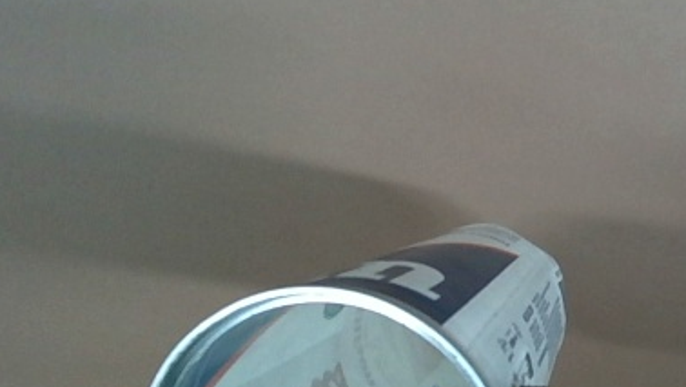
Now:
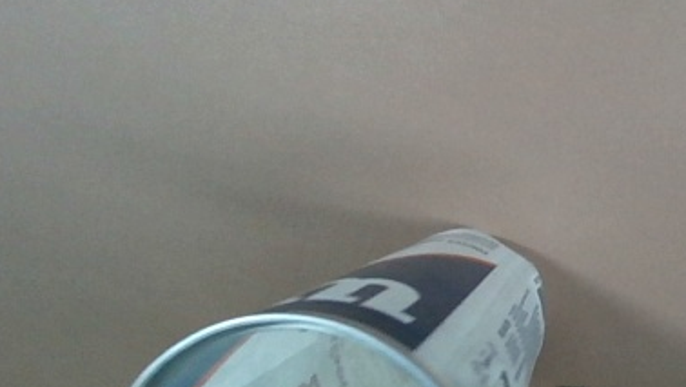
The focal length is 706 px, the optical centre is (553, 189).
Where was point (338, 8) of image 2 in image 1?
[311, 75]
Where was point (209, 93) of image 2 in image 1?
[204, 161]
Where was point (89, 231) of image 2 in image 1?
[113, 292]
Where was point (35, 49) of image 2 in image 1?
[19, 142]
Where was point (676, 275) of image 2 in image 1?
[618, 251]
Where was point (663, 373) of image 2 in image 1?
[616, 322]
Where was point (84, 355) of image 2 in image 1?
out of view
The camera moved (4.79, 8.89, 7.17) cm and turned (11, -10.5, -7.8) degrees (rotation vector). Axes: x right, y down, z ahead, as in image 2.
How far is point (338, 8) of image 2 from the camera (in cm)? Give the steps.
Match in image 1: (311, 75)
Lens distortion: small
With the camera's turn undone = (311, 75) rotated by (-11, 10.5, 7.8) degrees = (459, 192)
Shift in y = 192 - 8 = 184 px
Pixels from centre = 192 - 189 = 3 px
Depth = (focal length * move down - pixels from centre * move ahead) / shift = (706 * 8.89 - 3 * 7.17) / 184 = (6276.34 - 21.51) / 184 = 6254.83 / 184 = 34.0 cm
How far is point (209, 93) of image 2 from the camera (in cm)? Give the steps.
Match in image 1: (204, 161)
Lens distortion: small
With the camera's turn undone = (204, 161) rotated by (-11, 10.5, 7.8) degrees = (349, 259)
Shift in y = 259 - 93 = 166 px
Pixels from centre = 259 - 189 = 70 px
Depth = (focal length * move down - pixels from centre * move ahead) / shift = (706 * 8.89 - 70 * 7.17) / 166 = (6276.34 - 501.9) / 166 = 5774.44 / 166 = 34.8 cm
